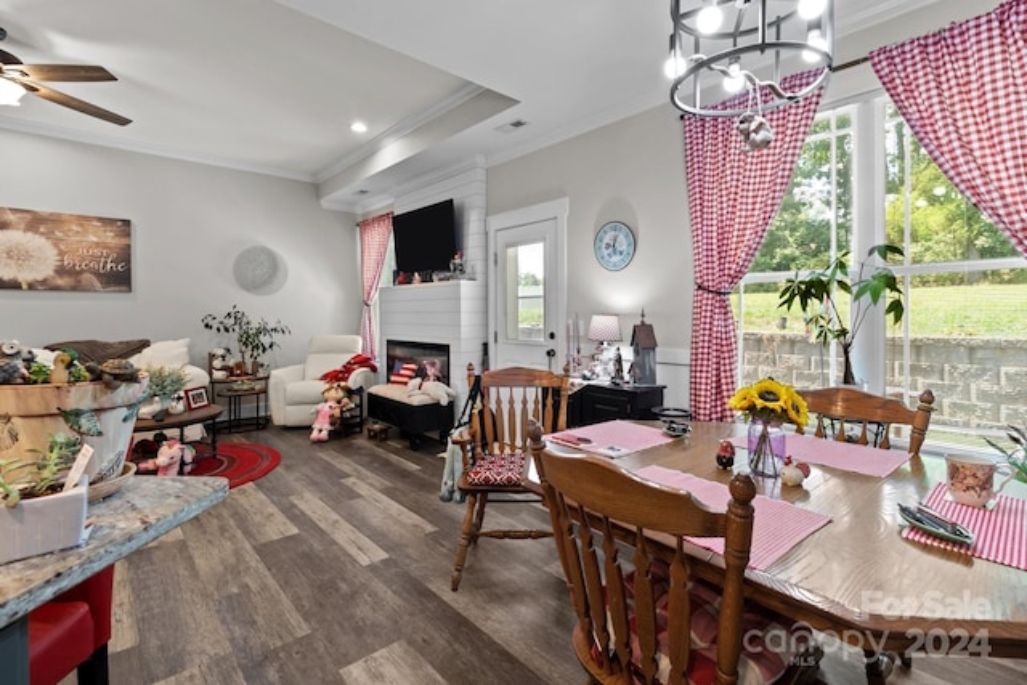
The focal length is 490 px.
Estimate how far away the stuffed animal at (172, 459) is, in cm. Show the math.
Opposite edges: (154, 458), (194, 458)
Real span ~ 29.3 cm
Apparent span = 194 - 154 = 40 px
Distance from the camera = focal length * real span / apparent span = 490 * 29.3 / 40 = 358.9 cm
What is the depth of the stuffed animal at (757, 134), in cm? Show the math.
Opposite edges: (751, 112), (751, 151)
Real span ~ 12.2 cm
Apparent span = 151 - 112 = 39 px
Distance from the camera = focal length * real span / apparent span = 490 * 12.2 / 39 = 153.3 cm
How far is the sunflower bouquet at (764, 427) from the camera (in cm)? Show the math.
Opposite edges: (769, 377), (769, 478)
Real span ~ 30.4 cm
Apparent span = 478 - 377 = 101 px
Distance from the camera = focal length * real span / apparent span = 490 * 30.4 / 101 = 147.5 cm
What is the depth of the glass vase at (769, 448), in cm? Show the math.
Opposite edges: (766, 421), (765, 478)
Real span ~ 17.3 cm
Apparent span = sqrt((766 - 765)**2 + (478 - 421)**2) = 57 px
Distance from the camera = focal length * real span / apparent span = 490 * 17.3 / 57 = 148.7 cm
